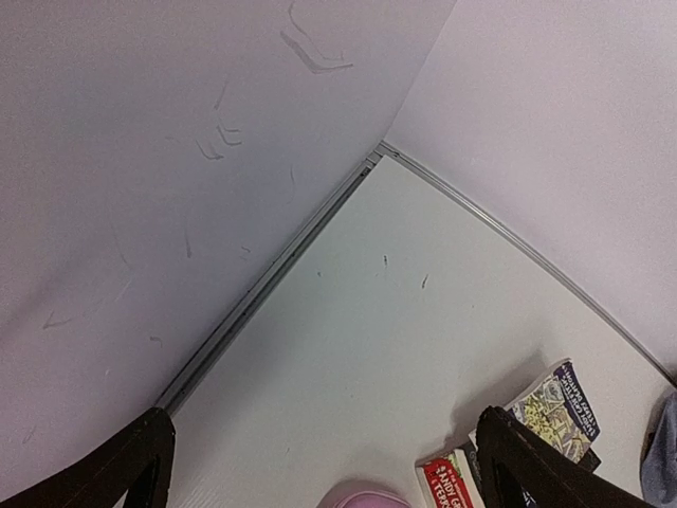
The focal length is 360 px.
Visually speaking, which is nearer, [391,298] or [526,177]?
[391,298]

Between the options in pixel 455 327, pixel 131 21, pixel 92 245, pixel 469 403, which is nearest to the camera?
pixel 131 21

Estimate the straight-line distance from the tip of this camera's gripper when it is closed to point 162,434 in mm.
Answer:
49

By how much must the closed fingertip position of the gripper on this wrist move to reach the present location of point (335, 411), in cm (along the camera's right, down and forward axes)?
(0.6, 12.1, 26.1)

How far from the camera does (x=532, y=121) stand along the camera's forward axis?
1.540ft

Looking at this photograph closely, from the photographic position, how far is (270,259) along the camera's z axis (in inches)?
16.50

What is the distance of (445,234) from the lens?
1.772ft

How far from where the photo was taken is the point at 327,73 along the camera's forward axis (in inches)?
8.70

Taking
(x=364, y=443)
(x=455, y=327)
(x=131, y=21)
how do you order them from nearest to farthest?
1. (x=131, y=21)
2. (x=364, y=443)
3. (x=455, y=327)

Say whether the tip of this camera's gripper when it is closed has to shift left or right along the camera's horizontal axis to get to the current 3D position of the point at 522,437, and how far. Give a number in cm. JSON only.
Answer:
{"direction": "right", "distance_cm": 4.6}

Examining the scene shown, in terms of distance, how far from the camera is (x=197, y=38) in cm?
10.3

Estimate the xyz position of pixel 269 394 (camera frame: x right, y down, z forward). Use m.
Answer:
(-0.062, 0.150, 0.346)

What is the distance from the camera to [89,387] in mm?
177

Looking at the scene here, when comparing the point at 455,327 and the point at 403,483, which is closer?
the point at 403,483

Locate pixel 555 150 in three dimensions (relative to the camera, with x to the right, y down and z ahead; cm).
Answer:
(35.6, -15.2, 47.7)

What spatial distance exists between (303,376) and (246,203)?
20.8 centimetres

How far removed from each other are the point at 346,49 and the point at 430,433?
1.285 feet

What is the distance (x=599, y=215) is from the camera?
1.627ft

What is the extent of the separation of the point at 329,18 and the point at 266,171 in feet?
0.364

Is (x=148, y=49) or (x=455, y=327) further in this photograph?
(x=455, y=327)

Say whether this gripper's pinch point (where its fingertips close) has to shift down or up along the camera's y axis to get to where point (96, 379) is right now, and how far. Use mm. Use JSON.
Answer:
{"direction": "down", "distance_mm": 30}

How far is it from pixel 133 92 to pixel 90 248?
6.4cm

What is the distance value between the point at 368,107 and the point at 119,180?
32.4 centimetres

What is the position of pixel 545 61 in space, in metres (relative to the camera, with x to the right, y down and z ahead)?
(0.304, -0.261, 0.399)

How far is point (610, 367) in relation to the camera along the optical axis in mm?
502

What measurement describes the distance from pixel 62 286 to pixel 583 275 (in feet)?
2.519

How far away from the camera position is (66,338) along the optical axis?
13.4 cm
